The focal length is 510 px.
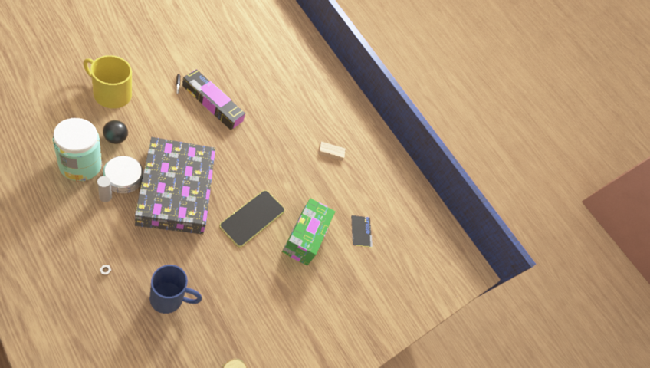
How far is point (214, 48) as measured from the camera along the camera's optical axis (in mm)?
1474

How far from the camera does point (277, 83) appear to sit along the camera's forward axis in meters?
1.484

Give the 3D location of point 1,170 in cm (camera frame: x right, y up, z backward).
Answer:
(-70.8, 2.9, -111.4)

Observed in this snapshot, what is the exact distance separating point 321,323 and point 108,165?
0.605 m

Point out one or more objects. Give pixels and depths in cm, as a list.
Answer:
- box [308,231]: 119.3 cm
- can [123,174]: 116.1 cm
- jar [77,149]: 105.4 cm
- block [331,151]: 140.0 cm

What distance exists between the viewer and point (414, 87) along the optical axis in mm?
2583

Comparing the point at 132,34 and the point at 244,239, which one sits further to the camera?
the point at 132,34

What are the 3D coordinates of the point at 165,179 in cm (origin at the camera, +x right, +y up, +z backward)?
(-36.5, 1.1, -116.5)

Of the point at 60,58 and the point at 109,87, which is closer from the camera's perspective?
the point at 109,87

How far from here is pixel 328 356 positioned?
3.732 ft

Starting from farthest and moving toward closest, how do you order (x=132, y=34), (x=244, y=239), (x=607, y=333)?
1. (x=607, y=333)
2. (x=132, y=34)
3. (x=244, y=239)

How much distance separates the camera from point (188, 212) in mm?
1142

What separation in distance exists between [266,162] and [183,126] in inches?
9.05

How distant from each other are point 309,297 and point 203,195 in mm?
341

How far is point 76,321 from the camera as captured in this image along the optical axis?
101.5cm

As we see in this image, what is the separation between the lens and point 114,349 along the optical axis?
1.012 meters

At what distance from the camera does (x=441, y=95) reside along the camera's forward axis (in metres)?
2.615

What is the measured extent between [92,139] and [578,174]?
94.19 inches
